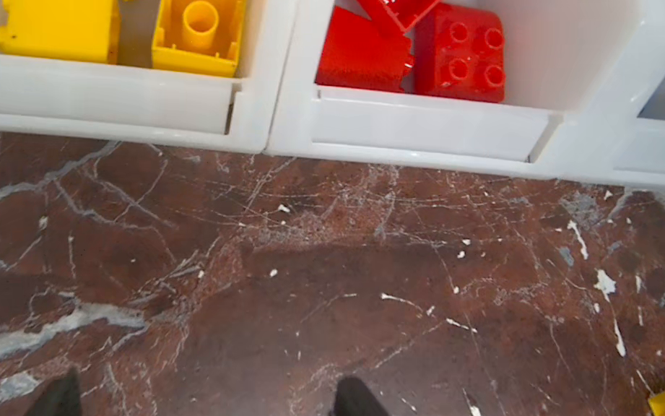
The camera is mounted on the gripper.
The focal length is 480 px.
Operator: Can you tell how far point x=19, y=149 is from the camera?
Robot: 17.8 cm
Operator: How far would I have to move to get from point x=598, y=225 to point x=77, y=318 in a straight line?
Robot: 23.6 cm
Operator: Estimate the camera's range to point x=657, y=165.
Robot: 23.2 cm
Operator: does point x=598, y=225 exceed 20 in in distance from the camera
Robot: no
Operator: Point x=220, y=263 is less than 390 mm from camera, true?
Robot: yes
